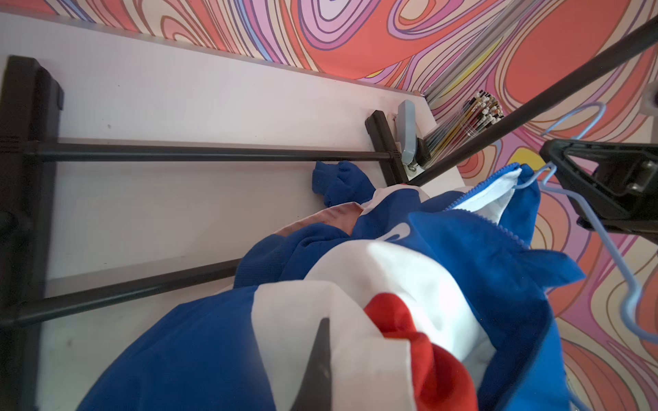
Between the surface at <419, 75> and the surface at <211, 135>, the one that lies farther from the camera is the surface at <419, 75>.
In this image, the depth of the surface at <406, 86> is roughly 74.0cm.
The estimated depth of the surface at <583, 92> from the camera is 49.9cm.
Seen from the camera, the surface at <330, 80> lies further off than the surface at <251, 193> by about 20.3cm.
